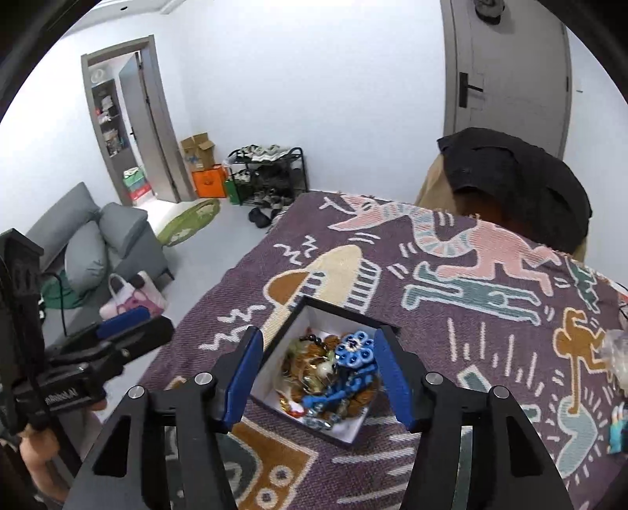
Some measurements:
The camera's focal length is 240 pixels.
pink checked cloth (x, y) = Pink checked cloth not found.
measured depth of the black jewelry box = 24 cm.
purple patterned cloth visible = Yes.
